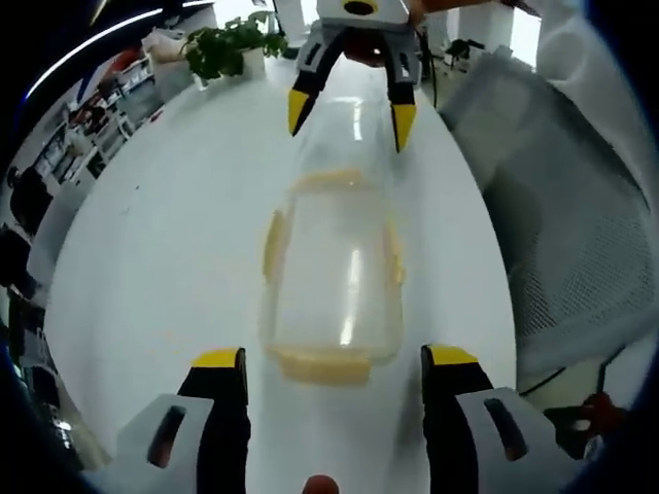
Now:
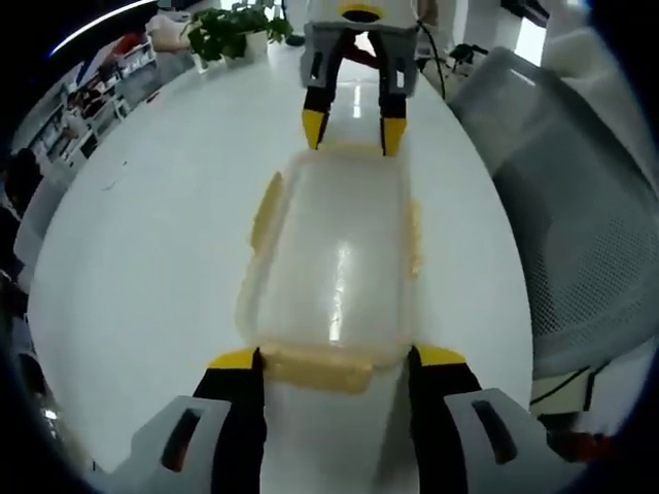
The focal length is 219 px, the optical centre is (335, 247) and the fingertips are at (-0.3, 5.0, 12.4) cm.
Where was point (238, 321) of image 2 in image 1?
[258, 330]
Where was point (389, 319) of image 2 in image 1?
[380, 321]
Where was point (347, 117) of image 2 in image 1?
[346, 137]
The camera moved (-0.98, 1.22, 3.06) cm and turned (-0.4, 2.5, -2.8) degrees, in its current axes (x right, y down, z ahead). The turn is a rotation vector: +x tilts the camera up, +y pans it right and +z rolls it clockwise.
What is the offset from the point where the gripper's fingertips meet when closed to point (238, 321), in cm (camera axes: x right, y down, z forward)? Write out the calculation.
In image 1: (258, 330)
Lens distortion: too large to triangulate
Estimated depth ≈ 13.3 cm
Right of the camera ≈ -6.6 cm
Down from the camera ≈ 5.0 cm
From the fingertips = (right, down, depth) - fingertips = (-6.6, 5.0, 13.3) - (-0.3, 5.0, 12.4) = (-6.3, 0.0, 0.9) cm
Would closing now pinch that exact spot? no
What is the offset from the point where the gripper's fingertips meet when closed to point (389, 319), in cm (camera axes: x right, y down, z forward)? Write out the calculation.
In image 1: (380, 321)
Lens distortion: small
Without the rotation = (380, 321) rotated by (0.4, -2.5, 2.8) degrees = (366, 321)
Disparity in x = 366 - 389 = -23 px
Pixels from centre = 366 - 335 = 31 px
Depth = (focal length · move right - pixels from centre · move ahead) / disparity = (219 · (-0.98) - 31 · 3.06) / (-23) = (-214.62 - 94.86) / (-23) = -309.48 / (-23) = 13.5 cm
Right of the camera ≈ 3.6 cm
Down from the camera ≈ 4.7 cm
From the fingertips = (right, down, depth) - fingertips = (3.6, 4.7, 13.5) - (-0.3, 5.0, 12.4) = (3.9, -0.3, 1.1) cm
Would closing now pinch that exact spot? maybe
